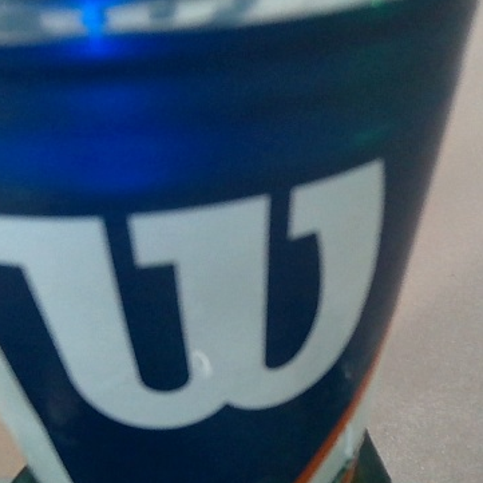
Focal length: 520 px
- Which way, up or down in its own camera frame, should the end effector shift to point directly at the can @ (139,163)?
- Up, in the image.
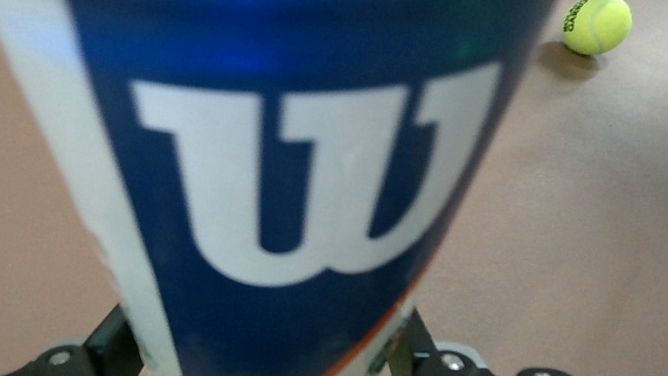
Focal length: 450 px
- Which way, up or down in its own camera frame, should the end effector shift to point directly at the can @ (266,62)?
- Up, in the image.
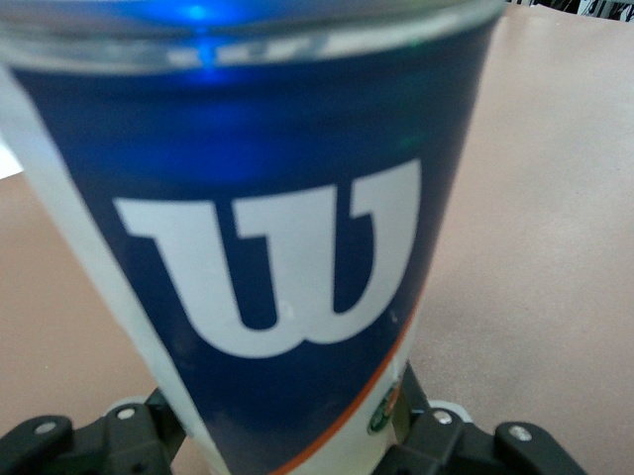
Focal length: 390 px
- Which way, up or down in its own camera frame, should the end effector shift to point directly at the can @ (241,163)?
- Up, in the image.
